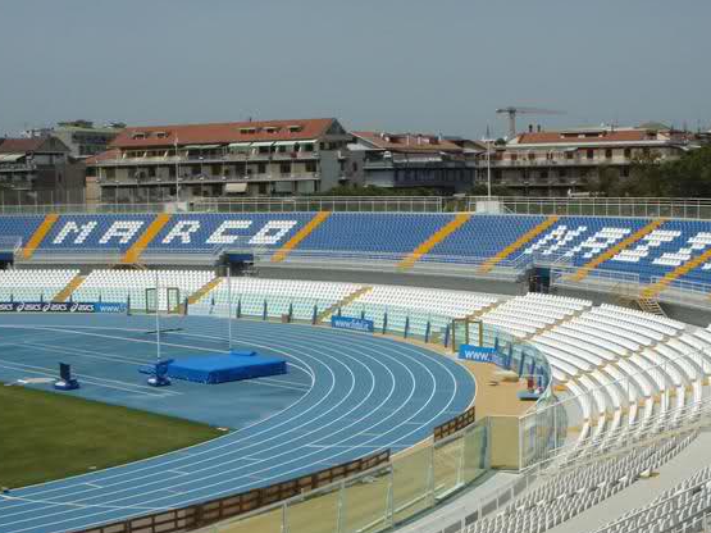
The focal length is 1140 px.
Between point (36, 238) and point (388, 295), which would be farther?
point (36, 238)

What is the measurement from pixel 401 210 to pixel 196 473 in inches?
1534

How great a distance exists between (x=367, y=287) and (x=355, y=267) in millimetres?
2023

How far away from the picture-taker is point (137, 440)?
3136cm

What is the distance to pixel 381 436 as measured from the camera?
3197 centimetres

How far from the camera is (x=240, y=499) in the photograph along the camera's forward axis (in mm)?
22682

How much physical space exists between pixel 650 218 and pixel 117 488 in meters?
33.4

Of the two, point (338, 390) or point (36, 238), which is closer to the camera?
point (338, 390)

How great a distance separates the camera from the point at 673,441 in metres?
23.4

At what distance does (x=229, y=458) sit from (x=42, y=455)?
16.1ft

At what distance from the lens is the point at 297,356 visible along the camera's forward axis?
45.5 metres

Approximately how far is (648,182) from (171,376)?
44.3 metres

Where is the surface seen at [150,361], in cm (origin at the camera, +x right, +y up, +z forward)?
(-804, -375, 4495)

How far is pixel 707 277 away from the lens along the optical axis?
142ft

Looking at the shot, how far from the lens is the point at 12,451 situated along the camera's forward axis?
30.1 metres

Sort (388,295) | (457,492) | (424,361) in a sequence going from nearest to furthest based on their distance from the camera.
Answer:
(457,492), (424,361), (388,295)

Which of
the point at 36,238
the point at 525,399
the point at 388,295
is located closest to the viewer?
the point at 525,399

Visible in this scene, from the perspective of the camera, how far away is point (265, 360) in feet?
138

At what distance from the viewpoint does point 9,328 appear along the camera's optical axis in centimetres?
5520

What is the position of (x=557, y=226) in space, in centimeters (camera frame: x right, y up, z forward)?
(1004, 200, 5671)

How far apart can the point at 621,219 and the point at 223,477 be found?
32.0 meters

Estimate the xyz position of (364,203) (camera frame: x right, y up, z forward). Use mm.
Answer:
(522, 3669, 66441)

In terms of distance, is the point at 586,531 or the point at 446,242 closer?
the point at 586,531
